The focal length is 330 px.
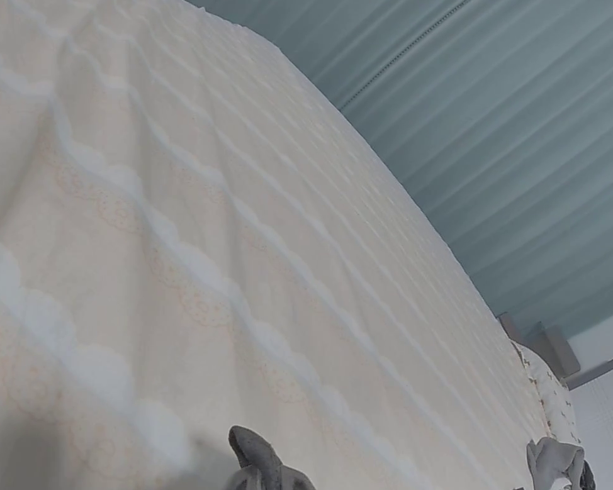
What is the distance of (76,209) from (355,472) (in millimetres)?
197

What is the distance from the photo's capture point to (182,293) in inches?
5.53

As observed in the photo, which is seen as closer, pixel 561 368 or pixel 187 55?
pixel 187 55

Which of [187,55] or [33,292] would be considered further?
[187,55]

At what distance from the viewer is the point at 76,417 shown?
0.08 m

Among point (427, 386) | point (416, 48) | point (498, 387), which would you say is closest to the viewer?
point (427, 386)

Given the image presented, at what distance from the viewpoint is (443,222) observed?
1540mm

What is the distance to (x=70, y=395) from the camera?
0.08 metres

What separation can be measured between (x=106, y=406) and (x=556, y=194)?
5.874ft

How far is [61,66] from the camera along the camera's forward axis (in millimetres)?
174

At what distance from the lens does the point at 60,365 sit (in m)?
0.08

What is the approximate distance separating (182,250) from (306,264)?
111 mm

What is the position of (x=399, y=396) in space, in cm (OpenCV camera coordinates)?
(7.7, 11.9, 24.2)

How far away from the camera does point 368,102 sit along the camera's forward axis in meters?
1.41

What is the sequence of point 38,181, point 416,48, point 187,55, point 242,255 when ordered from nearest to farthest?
1. point 38,181
2. point 242,255
3. point 187,55
4. point 416,48

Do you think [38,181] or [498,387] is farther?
[498,387]

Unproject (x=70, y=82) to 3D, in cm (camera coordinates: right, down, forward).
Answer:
(-14.5, -11.1, 17.0)

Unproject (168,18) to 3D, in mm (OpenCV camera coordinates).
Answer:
(-188, -339, 412)

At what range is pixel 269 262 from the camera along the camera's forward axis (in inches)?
8.32

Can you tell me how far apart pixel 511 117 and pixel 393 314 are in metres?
1.40

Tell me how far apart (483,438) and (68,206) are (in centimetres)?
48.7

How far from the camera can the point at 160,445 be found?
9.2cm

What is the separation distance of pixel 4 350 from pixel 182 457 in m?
0.07
